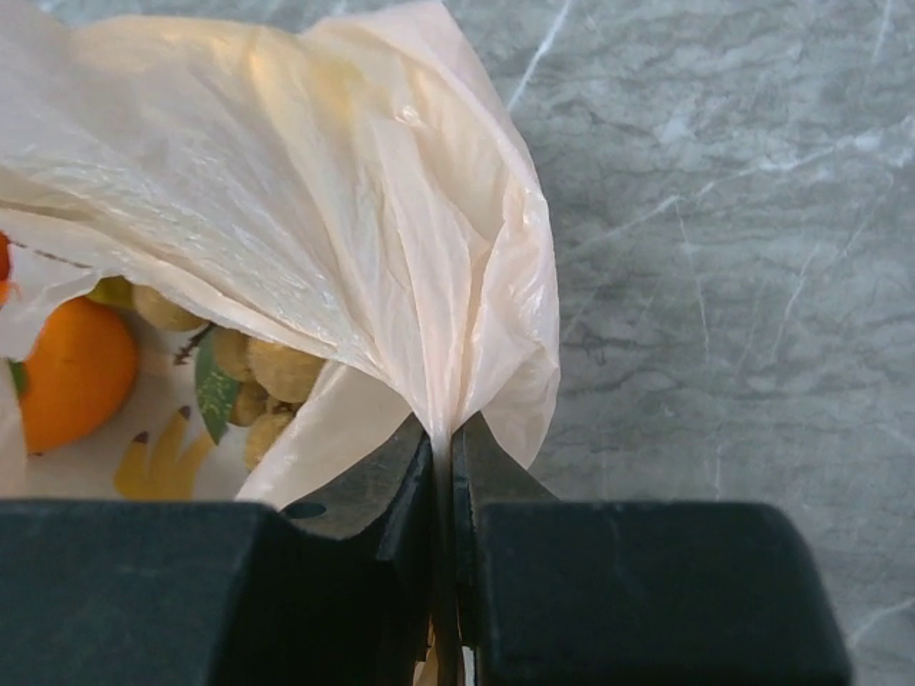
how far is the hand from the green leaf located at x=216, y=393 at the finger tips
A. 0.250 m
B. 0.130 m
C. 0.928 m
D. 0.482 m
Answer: B.
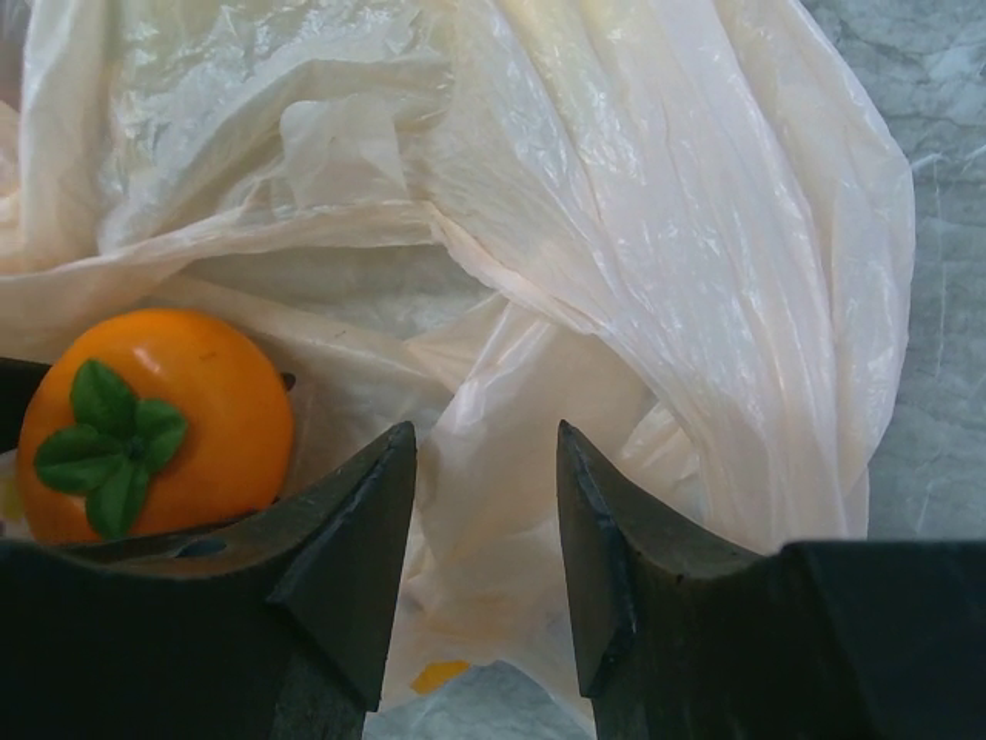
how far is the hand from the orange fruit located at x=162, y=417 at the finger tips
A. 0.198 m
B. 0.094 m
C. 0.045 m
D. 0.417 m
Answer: B.
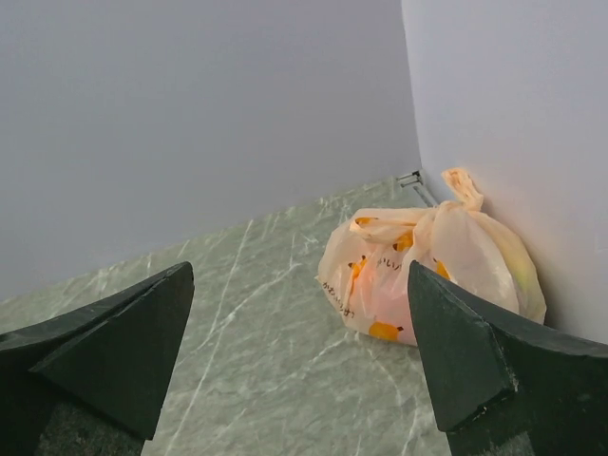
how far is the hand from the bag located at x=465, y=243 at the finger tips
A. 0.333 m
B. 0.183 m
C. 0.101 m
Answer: A.
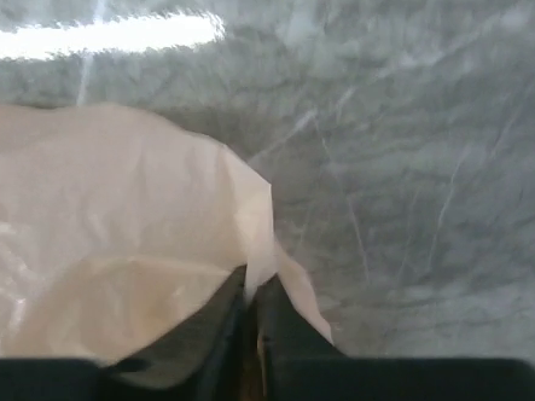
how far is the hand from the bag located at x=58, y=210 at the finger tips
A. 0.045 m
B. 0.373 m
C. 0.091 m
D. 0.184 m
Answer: C.
